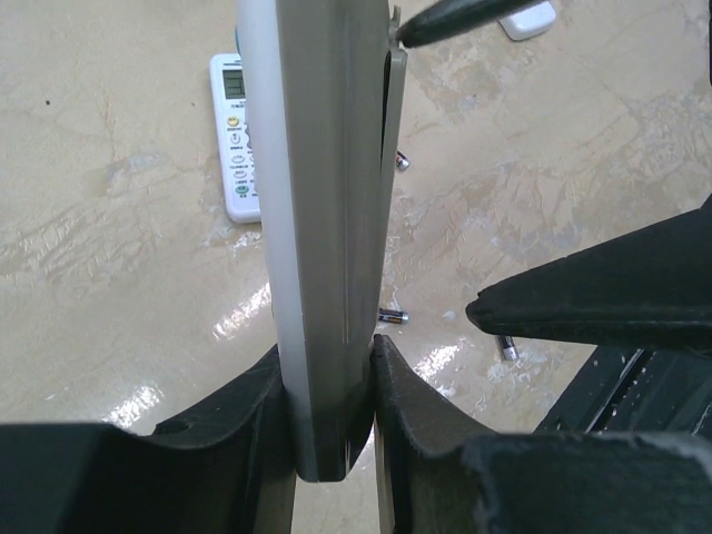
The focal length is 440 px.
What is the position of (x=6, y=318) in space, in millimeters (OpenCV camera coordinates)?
(-222, 30, 267)

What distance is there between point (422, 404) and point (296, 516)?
238 millimetres

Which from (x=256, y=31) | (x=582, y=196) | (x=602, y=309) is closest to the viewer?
(x=256, y=31)

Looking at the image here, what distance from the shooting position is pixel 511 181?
0.38 meters

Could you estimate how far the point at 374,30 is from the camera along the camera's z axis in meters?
0.07

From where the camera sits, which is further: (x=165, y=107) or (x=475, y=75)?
(x=475, y=75)

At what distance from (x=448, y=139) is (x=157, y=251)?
0.817 feet

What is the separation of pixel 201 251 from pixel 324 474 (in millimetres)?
227

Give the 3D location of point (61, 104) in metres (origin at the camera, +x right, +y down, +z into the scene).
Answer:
(-0.215, -0.119, 0.306)

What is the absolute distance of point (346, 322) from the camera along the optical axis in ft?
0.29

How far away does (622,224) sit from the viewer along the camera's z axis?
1.293ft

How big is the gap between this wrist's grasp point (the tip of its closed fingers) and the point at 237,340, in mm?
168

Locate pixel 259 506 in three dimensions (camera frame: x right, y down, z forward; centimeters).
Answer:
(-1.8, 4.2, 7.6)

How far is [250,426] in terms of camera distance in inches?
2.88

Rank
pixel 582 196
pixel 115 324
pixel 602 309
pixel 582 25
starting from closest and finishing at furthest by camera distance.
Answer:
pixel 602 309 → pixel 115 324 → pixel 582 196 → pixel 582 25

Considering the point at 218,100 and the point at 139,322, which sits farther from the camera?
the point at 218,100

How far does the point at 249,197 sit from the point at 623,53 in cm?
42.0

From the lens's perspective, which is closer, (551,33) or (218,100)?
(218,100)

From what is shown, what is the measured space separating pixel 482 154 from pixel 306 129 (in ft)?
1.12

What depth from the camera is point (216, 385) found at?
28.5 centimetres

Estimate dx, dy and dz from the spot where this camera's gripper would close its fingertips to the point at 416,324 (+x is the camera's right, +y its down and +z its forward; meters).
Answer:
(0.048, 0.016, 0.179)

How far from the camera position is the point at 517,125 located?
39.4cm

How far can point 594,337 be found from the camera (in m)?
0.09

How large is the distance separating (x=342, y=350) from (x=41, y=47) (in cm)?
36.6

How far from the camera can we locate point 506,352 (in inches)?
13.08

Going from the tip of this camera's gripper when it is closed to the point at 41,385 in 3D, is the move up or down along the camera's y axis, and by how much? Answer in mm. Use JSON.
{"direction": "down", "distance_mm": 46}

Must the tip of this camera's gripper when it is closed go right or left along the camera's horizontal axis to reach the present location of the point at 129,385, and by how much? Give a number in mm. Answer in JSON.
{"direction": "left", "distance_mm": 141}
